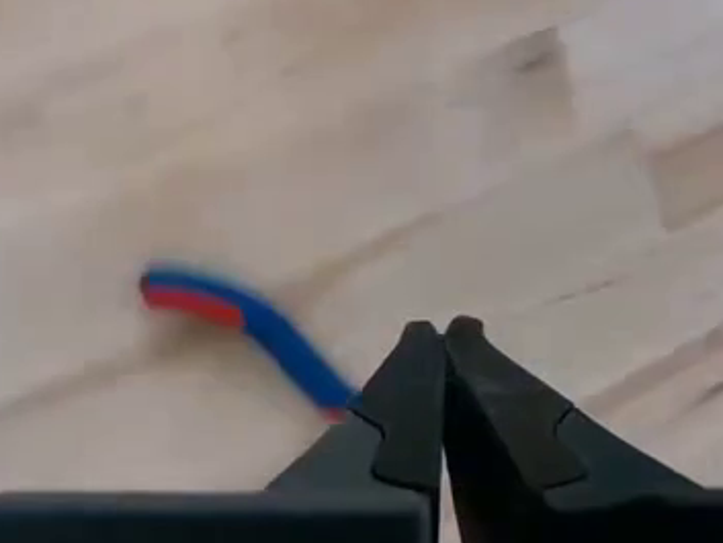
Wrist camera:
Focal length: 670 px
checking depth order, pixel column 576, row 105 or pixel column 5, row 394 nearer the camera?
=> pixel column 5, row 394
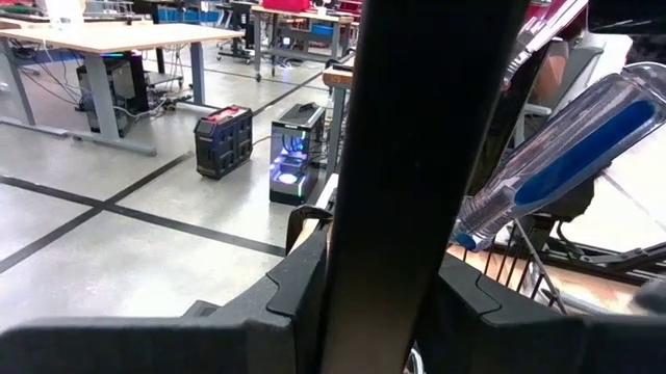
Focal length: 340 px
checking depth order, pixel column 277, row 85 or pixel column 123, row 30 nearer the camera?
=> pixel column 123, row 30
